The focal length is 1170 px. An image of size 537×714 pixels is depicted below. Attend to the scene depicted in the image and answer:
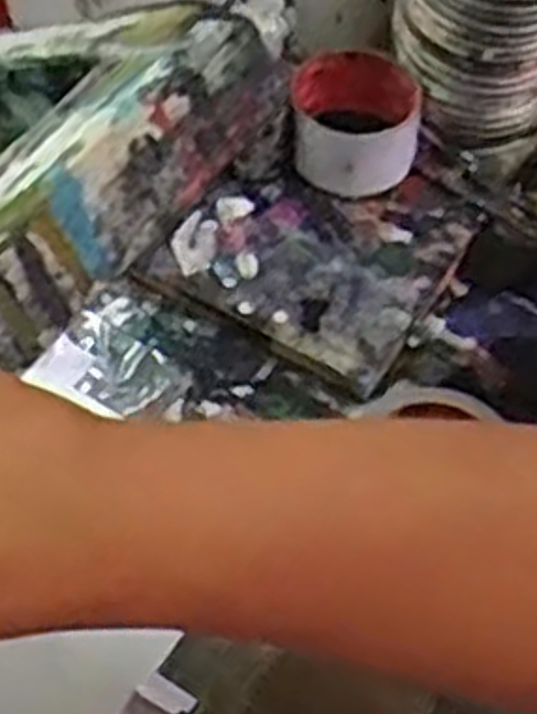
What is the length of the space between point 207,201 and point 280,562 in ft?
1.53

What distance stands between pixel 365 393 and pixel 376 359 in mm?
22

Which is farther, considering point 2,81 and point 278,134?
point 278,134

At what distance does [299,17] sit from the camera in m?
0.82

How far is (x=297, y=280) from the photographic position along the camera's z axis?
0.70 meters

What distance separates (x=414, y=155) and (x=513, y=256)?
8.7 centimetres

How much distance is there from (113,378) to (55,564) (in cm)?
41.7

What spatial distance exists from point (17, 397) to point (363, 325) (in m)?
0.42

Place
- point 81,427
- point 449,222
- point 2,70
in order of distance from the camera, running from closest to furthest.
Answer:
1. point 81,427
2. point 2,70
3. point 449,222

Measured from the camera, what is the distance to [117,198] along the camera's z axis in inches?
13.53

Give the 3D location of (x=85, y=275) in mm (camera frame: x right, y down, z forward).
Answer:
(-51, -22, 337)

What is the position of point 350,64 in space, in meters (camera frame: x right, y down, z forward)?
(0.052, -0.181, 0.746)

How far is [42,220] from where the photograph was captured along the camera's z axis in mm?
327

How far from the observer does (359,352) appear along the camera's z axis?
681mm

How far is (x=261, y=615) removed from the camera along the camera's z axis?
30.9 cm

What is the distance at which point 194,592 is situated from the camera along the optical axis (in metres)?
0.30

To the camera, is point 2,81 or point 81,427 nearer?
point 81,427

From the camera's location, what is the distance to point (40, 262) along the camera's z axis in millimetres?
327

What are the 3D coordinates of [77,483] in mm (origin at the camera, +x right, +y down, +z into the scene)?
(-45, 30, 281)

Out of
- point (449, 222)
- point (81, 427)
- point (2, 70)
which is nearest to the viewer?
point (81, 427)

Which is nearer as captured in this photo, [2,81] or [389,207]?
[2,81]

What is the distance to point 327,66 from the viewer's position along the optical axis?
75.0 centimetres

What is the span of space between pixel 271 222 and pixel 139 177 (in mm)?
380
